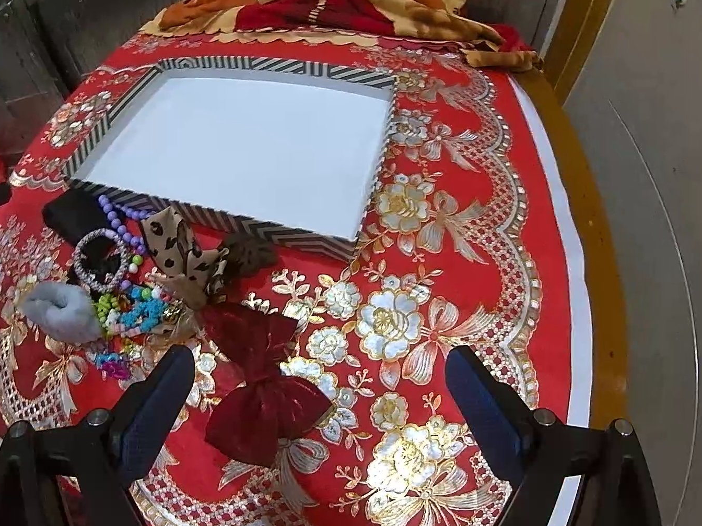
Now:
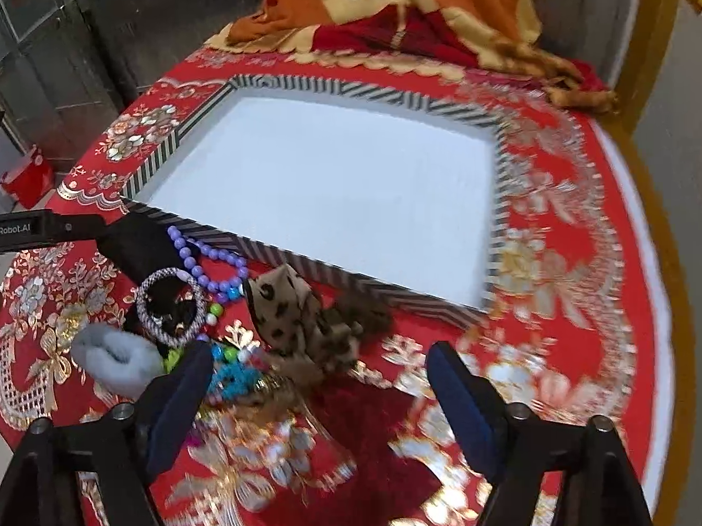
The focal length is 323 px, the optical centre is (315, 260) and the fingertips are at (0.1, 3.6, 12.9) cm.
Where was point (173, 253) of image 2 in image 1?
[102, 217]
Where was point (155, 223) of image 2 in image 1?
[90, 195]
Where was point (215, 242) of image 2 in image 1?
[136, 204]
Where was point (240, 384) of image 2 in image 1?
[153, 316]
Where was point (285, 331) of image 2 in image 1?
[175, 260]
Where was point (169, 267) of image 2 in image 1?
[99, 229]
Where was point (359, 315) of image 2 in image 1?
[244, 250]
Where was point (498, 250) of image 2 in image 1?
[374, 190]
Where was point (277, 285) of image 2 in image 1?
[164, 223]
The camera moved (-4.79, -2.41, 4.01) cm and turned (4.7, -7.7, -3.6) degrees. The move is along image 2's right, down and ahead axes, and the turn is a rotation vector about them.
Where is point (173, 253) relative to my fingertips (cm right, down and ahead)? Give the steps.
In image 1: (102, 217)
Lens distortion: too large to triangulate
Estimated depth ≈ 24.3 cm
Right of the camera ≈ -11.4 cm
Down from the camera ≈ -0.6 cm
From the fingertips = (right, down, depth) − fingertips = (-11.4, -0.6, 24.3) − (0.1, 3.6, 12.9) = (-11.5, -4.2, 11.4) cm
Would closing now pinch that exact spot? no
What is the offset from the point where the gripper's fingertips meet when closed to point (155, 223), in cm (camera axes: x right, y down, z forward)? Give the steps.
In image 1: (90, 195)
Lens distortion: too large to triangulate
Estimated depth ≈ 26.3 cm
Right of the camera ≈ -14.3 cm
Down from the camera ≈ -3.3 cm
From the fingertips = (right, down, depth) − fingertips = (-14.3, -3.3, 26.3) − (0.1, 3.6, 12.9) = (-14.4, -6.9, 13.4) cm
Would closing now pinch that exact spot? no
